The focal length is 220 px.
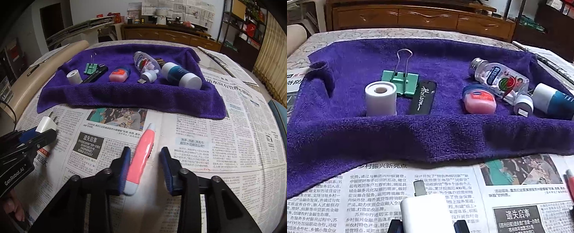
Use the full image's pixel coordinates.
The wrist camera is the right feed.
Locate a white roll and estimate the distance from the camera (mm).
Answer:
(380, 98), 184 mm

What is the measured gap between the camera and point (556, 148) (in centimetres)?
20.3

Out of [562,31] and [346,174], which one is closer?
[346,174]

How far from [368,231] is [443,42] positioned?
29.5cm

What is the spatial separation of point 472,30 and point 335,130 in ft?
7.088

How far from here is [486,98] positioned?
0.225 m

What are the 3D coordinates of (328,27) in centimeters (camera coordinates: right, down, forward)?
(-94.3, -91.4, 179.8)

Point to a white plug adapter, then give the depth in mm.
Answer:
(428,228), 93 mm

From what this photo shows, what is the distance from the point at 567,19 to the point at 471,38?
7.997 feet

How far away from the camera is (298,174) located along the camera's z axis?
13.8cm

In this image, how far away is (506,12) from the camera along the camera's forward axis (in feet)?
7.438

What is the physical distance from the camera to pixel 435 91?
0.795 ft

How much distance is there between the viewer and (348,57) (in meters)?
0.288

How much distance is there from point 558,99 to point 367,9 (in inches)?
77.81

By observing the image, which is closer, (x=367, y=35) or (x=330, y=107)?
(x=330, y=107)

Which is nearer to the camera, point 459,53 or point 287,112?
point 287,112

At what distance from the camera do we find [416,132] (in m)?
0.155

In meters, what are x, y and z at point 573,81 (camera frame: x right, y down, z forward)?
(0.330, -0.104, 0.426)

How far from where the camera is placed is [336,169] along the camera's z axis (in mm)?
150
